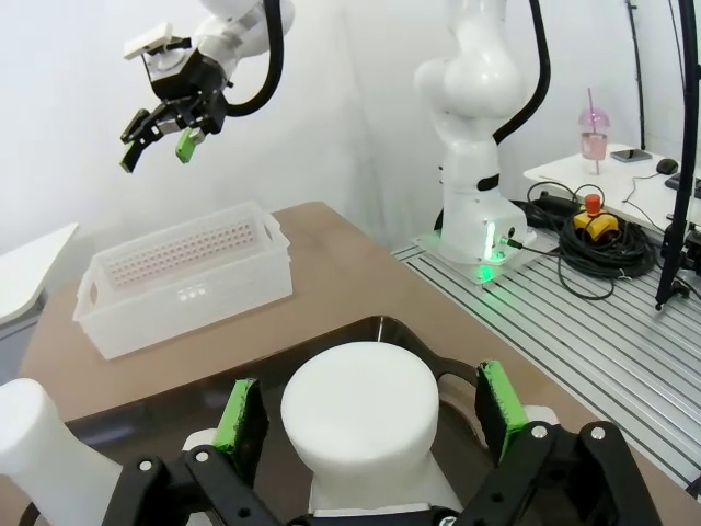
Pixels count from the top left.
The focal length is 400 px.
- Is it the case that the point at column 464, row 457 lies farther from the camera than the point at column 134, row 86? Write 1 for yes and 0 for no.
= 0
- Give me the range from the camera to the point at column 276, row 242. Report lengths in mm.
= 507
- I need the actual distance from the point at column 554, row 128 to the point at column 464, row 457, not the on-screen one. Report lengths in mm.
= 2071
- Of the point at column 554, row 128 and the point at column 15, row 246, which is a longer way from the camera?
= point at column 554, row 128
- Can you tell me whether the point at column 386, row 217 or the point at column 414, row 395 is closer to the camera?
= point at column 414, row 395
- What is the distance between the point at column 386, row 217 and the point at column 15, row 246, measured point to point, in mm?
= 1486
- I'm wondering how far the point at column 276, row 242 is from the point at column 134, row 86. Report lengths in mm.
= 1018
